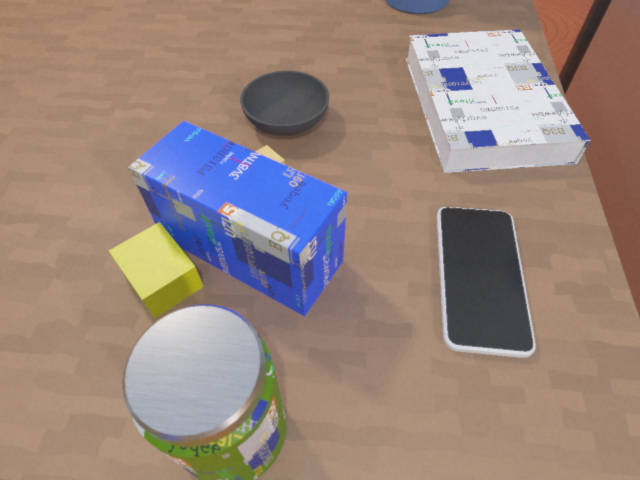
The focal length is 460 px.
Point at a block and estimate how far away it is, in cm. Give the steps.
Location: (157, 269)
Opposite edges: (136, 235), (180, 301)
Span in pixels = sqrt((180 - 136)^2 + (301 - 235)^2) = 79 px
True span: about 6.7 cm
Depth = focal length * true span / span in pixels = 460 * 6.7 / 79 = 39.0 cm
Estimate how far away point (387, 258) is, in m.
0.403
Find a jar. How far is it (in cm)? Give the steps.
Location: (206, 393)
Opposite edges: (131, 415), (276, 379)
Span in pixels = sqrt((276 - 131)^2 + (415 - 379)^2) = 149 px
True span: about 7.0 cm
Depth = focal length * true span / span in pixels = 460 * 7.0 / 149 = 21.6 cm
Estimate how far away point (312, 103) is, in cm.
51.8
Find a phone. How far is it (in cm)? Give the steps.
Location: (482, 284)
Opposite edges: (440, 284), (523, 280)
Span in pixels = sqrt((523 - 440)^2 + (284 - 280)^2) = 83 px
True span: about 6.9 cm
Depth = focal length * true span / span in pixels = 460 * 6.9 / 83 = 38.2 cm
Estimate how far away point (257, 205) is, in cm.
32.2
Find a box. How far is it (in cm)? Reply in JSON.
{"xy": [245, 213], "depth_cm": 31.8}
